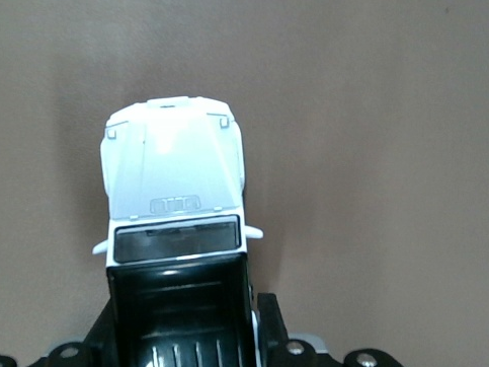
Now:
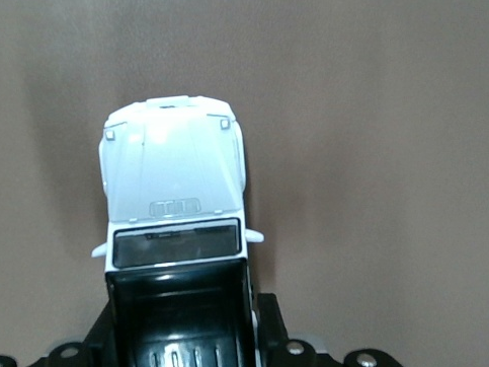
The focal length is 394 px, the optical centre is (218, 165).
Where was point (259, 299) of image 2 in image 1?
on the gripper
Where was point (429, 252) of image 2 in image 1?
[417, 321]
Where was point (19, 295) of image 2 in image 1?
[15, 322]
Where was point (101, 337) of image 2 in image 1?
on the gripper
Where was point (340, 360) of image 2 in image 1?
on the gripper
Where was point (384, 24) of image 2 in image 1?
[396, 102]
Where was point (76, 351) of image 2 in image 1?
on the gripper
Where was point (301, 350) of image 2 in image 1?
on the gripper
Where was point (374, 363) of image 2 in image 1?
on the gripper
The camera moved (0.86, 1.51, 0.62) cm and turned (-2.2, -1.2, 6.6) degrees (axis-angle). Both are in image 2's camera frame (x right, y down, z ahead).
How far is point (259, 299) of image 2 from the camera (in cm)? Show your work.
In image 1: it moves with the camera, so can't triangulate
Estimated depth ≈ 15.2 cm
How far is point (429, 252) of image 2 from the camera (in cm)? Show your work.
In image 1: (417, 321)
Lens distortion: small
Corrected for the turn = (417, 321) rotated by (2.2, 1.2, -6.6) degrees = (441, 281)
Disparity in y = 281 - 252 = 29 px
Pixels from centre = 281 - 165 = 116 px
Depth = (focal length × move down - pixels from centre × move ahead) / disparity = (394 × 1.51 - 116 × 0.62) / 29 = (594.94 - 71.92) / 29 = 523.02 / 29 = 18.0 cm
